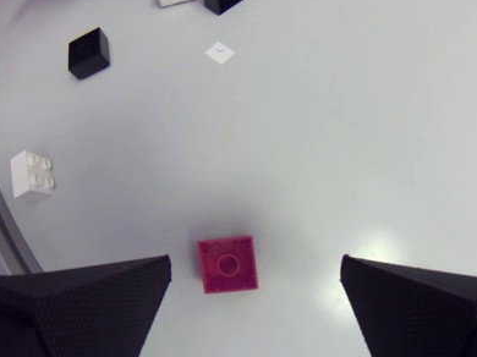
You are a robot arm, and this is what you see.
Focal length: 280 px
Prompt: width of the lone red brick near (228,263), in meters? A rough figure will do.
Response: The lone red brick near (228,263) is approximately 0.03 meters in width.

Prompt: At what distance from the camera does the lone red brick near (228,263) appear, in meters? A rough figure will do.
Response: Looking through the camera, the lone red brick near (228,263) is about 0.16 meters away.

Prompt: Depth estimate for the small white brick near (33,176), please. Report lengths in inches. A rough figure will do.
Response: The camera is separated from the small white brick near (33,176) by 6 inches.

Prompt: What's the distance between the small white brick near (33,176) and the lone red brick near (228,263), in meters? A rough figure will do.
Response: The Euclidean distance from the small white brick near (33,176) to the lone red brick near (228,263) measures 0.15 meters.

